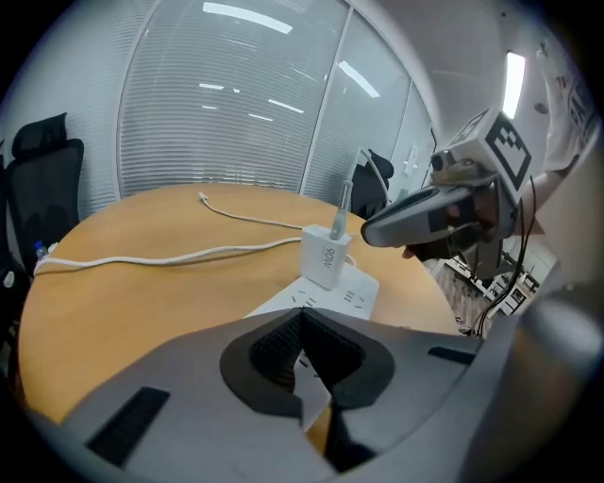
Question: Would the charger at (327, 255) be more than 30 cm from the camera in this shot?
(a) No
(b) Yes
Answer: a

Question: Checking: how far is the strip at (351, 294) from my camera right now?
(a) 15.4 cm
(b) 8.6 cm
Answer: a

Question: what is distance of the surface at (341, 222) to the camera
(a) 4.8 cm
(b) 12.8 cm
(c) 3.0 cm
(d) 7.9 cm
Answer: b

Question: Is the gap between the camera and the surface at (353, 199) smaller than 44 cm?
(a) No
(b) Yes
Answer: a

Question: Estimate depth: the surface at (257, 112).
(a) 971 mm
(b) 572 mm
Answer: b

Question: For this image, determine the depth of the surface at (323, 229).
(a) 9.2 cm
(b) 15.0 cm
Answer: b

